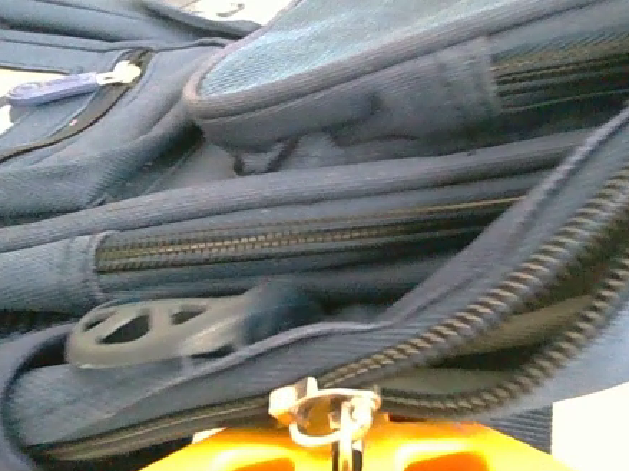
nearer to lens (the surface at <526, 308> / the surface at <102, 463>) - the surface at <526, 308>
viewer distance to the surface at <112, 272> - 10.8cm
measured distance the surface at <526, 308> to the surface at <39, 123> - 21.4cm
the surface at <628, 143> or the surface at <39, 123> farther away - the surface at <39, 123>
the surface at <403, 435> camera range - 7.5cm
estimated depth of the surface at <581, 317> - 6.5cm
